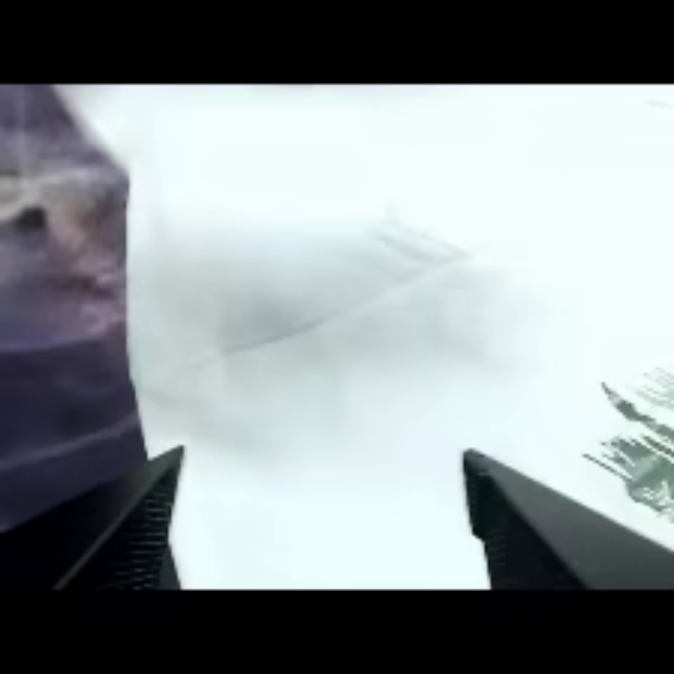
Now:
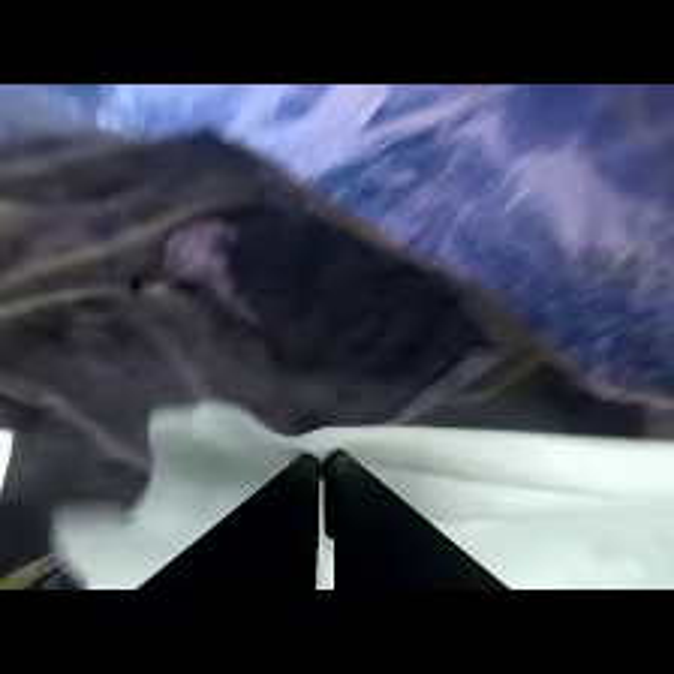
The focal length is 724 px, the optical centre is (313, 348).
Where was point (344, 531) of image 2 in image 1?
on the gripper
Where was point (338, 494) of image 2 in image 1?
on the gripper
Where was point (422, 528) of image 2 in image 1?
on the gripper
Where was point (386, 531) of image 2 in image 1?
on the gripper
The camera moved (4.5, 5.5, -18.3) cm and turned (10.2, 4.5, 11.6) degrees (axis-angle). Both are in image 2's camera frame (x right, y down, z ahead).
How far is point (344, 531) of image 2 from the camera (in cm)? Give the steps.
Same point in image 1: it moves with the camera, so can't triangulate
Estimated depth ~ 13.2 cm
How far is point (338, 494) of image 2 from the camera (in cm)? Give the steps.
Same point in image 1: it moves with the camera, so can't triangulate
Estimated depth ~ 13.7 cm
